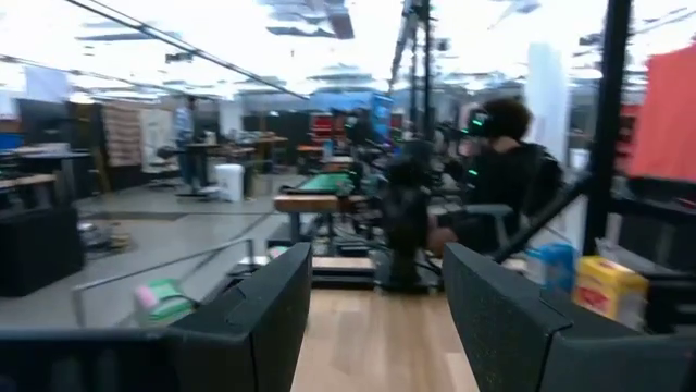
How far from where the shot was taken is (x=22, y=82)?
155.76 inches

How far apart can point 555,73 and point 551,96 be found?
10.16 inches

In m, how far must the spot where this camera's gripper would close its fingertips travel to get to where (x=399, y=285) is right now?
0.63

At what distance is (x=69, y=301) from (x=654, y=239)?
4615 mm

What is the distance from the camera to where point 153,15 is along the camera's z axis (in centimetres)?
477.6

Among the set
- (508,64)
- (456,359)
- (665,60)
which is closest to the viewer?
(456,359)

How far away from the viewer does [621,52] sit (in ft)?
1.97

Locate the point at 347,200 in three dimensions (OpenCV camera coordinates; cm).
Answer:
(-1.5, 0.9, 177.7)

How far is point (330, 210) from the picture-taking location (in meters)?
1.78

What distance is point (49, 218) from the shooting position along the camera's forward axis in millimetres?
2801

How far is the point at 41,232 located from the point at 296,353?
3.59 m

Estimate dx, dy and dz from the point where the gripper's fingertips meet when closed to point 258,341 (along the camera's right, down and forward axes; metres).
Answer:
(-0.026, 0.005, -0.050)

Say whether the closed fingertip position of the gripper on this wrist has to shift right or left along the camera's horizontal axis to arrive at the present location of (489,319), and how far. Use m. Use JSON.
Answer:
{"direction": "right", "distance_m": 0.021}

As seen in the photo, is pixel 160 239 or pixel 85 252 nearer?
pixel 85 252

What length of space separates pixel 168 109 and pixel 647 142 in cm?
583.6

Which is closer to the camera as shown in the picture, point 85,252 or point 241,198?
point 85,252

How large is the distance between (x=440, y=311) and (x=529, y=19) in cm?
476.2

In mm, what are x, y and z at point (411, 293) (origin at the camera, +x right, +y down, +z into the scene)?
(125, 192, 718)

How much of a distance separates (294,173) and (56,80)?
316.7 cm

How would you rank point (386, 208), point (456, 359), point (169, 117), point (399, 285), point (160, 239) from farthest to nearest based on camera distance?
point (169, 117), point (160, 239), point (399, 285), point (386, 208), point (456, 359)

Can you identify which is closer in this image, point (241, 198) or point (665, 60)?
point (665, 60)

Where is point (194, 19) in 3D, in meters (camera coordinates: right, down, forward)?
(-2.194, -2.523, 4.899)

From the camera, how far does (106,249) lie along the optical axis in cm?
357.4

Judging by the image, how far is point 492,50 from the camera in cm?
447.8

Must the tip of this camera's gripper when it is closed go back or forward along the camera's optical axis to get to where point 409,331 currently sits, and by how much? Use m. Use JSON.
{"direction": "forward", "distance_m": 0.472}

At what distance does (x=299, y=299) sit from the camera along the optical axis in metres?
0.09

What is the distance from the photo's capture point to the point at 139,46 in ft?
16.67
